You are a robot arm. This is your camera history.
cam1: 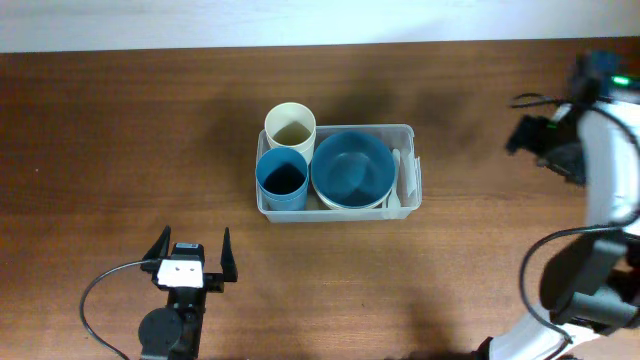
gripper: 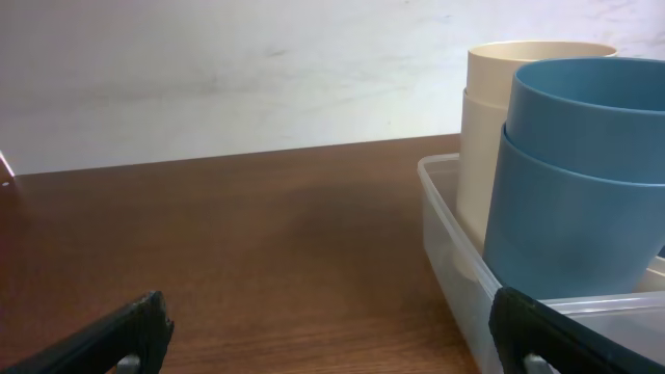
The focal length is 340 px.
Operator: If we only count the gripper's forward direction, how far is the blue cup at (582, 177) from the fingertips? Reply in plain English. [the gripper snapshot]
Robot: Estimated 2.4 in.
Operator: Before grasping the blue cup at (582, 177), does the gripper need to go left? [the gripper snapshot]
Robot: No
